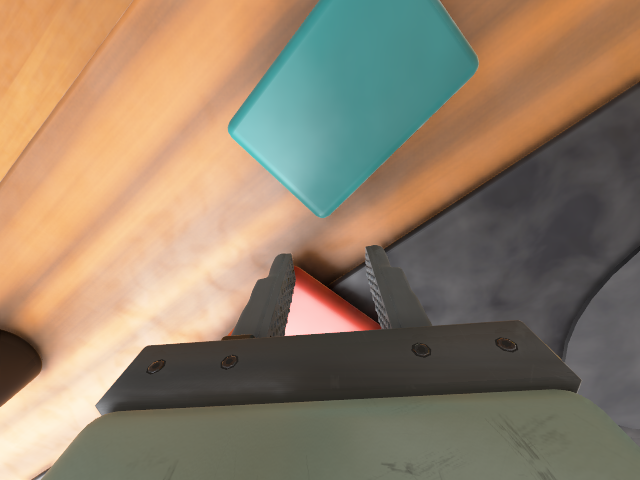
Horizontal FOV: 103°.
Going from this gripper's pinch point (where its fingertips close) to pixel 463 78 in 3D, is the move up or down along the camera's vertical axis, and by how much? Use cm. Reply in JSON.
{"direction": "up", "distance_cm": 8.6}

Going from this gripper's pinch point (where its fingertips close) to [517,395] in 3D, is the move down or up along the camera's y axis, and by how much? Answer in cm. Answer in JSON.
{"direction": "down", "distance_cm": 1.7}

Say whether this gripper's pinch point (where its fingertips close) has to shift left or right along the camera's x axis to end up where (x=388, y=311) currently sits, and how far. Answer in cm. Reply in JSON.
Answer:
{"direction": "right", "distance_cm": 2.1}

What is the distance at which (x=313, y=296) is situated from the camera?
0.615ft

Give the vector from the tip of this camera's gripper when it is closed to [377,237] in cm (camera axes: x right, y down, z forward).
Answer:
(3.9, -1.7, 3.8)

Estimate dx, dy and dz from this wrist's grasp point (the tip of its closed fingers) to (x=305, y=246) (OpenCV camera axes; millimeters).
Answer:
(-18, -10, 42)

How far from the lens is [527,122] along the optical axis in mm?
167

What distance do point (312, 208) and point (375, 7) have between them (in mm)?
89

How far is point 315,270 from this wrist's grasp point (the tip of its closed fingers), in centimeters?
5.3

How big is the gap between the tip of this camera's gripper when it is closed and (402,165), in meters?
0.086

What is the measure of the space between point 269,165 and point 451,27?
0.098 m

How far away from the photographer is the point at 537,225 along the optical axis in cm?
18.3

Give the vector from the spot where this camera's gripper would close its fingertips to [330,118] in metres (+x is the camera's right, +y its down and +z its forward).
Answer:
(-0.001, -0.072, -0.042)

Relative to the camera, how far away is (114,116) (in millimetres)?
172

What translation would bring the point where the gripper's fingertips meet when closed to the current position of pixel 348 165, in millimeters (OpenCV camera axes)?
(8, -52, -34)

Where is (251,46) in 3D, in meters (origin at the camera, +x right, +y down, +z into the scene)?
(-0.041, -0.117, 0.155)

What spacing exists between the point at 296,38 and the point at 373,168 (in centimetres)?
6.6

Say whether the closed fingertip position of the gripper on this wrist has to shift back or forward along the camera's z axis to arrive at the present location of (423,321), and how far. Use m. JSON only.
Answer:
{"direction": "back", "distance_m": 0.071}

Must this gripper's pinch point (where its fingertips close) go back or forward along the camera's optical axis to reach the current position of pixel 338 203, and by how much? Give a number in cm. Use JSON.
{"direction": "back", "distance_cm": 2.5}

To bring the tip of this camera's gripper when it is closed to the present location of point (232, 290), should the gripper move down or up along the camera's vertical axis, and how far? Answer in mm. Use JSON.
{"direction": "down", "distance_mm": 29}
